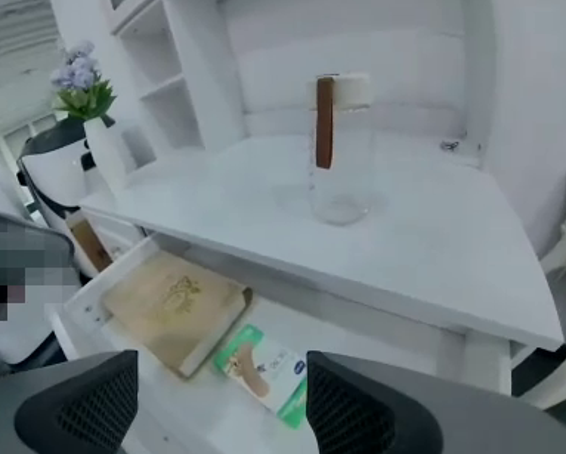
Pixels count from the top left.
Prompt: Do you think the surface at (114, 136) or the surface at (353, 243) is closer to the camera?
Response: surface at (353, 243)

Prompt: I need to know if the surface at (200, 400) is closer than 10 centimetres to the camera.
Response: No

Prompt: If I drew a straight line from the surface at (200, 400) to the surface at (353, 243), how long would it be (centimetres)?
Response: 25.8

Prompt: Could you check if the surface at (327, 397) is closer to the camera than 10 centimetres?
Response: Yes

